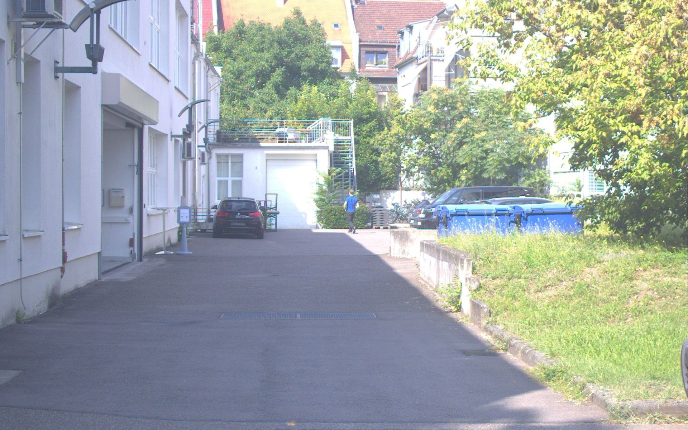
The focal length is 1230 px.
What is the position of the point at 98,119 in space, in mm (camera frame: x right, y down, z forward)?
(-4157, -1544, 21011)

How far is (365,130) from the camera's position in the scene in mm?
69349

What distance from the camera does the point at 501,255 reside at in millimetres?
17239

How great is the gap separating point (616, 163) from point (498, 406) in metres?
9.11

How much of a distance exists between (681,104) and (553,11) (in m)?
2.29

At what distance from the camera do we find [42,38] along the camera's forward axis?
15.6m

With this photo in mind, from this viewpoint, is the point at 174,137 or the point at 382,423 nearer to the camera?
the point at 382,423

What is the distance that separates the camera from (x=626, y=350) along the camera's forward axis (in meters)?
11.2

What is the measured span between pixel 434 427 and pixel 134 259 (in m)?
20.9

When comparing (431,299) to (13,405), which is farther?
(431,299)

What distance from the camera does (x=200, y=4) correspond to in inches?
1619

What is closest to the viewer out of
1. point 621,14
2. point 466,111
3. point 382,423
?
point 382,423

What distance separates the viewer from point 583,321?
44.7 feet

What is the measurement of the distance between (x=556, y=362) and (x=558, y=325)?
2.84 m

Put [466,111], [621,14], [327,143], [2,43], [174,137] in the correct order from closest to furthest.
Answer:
[2,43] → [621,14] → [174,137] → [327,143] → [466,111]

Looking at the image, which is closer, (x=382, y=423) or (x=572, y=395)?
(x=382, y=423)

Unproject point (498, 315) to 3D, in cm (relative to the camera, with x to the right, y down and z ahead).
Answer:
(191, 127, 1492)

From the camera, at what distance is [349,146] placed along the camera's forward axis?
6912 centimetres

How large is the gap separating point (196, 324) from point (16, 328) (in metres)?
2.31

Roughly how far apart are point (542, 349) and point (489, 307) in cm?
282

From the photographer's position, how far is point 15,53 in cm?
1433

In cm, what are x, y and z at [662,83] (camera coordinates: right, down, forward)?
(382, -150, 1464)

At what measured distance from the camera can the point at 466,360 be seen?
40.8ft
